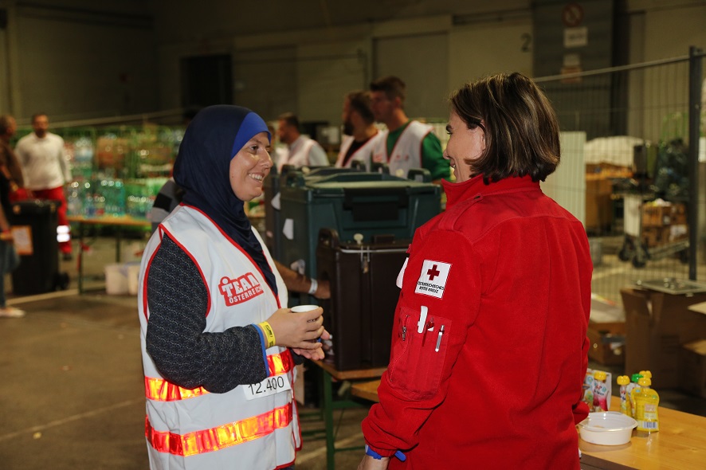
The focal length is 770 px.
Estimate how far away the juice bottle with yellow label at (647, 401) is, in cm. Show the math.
Opposite edges: (646, 377), (646, 432)
True size ≈ 18.3 cm
Apparent size = 432 - 377 = 55 px
Depth = focal length · true size / apparent size = 770 · 18.3 / 55 = 256.2 cm
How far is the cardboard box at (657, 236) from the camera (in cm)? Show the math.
Opposite edges: (641, 236), (670, 236)
True size ≈ 35.1 cm
Apparent size = 670 - 641 = 29 px
Depth = focal length · true size / apparent size = 770 · 35.1 / 29 = 932.0 cm
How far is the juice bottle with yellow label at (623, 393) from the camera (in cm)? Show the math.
Opposite edges: (623, 375), (624, 413)
True size ≈ 13.7 cm
Apparent size = √((624 - 623)² + (413 - 375)²) = 38 px
Depth = focal length · true size / apparent size = 770 · 13.7 / 38 = 277.6 cm
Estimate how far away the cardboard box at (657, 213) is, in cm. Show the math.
Opposite edges: (641, 215), (670, 215)
True size ≈ 35.1 cm
Apparent size = 670 - 641 = 29 px
Depth = focal length · true size / apparent size = 770 · 35.1 / 29 = 932.0 cm
